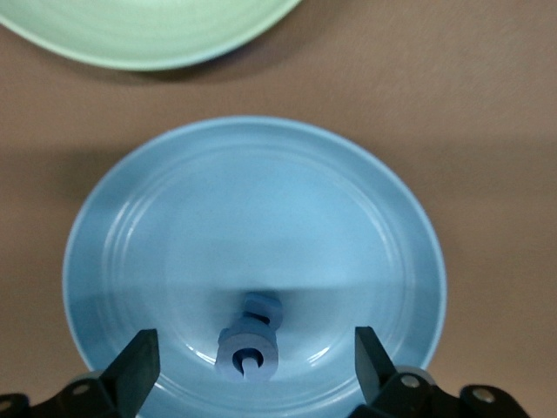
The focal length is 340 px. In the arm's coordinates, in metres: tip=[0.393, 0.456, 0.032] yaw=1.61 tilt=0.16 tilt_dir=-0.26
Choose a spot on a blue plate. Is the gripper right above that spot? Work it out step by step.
Blue plate: pixel (227, 208)
Going straight down, the gripper lands at: (259, 326)
Error right in the picture ≈ -0.018 m
Error up in the picture ≈ 0.055 m
Picture right, in the arm's axes = (cos(yaw), sin(yaw)) = (cos(1.61), sin(1.61)) = (-0.039, 0.999)
Picture up, in the arm's axes = (-sin(yaw), cos(yaw)) = (-0.999, -0.039)
Move = error right × picture right + error up × picture up = -0.018 × (-0.039, 0.999) + 0.055 × (-0.999, -0.039) = (-0.054, -0.020) m
Goal = tip + move = (0.393, 0.456) + (-0.054, -0.020) = (0.339, 0.436) m
Distance to move = √((-0.054)² + (-0.020)²) = 0.058 m
Lined up (within 0.02 m)? 0.058 ≥ 0.02, so no
